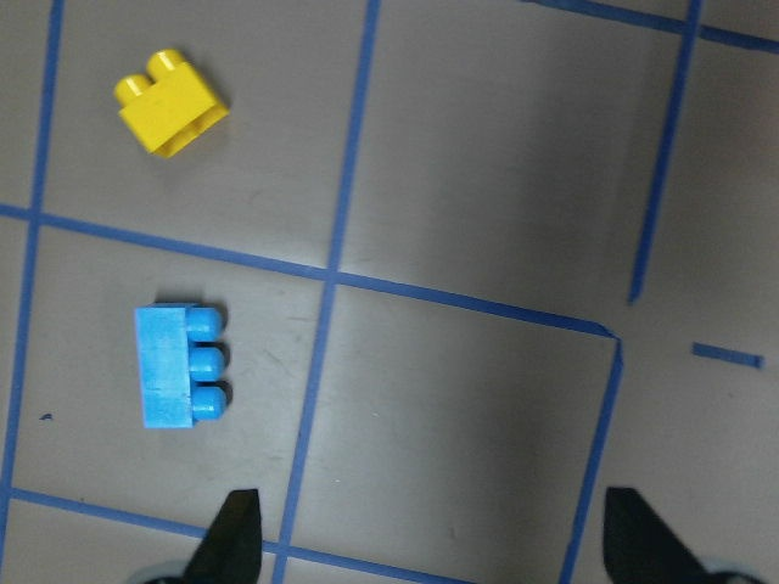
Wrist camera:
the block near (179, 359) horizontal offset from tool tip: Left: 18 cm
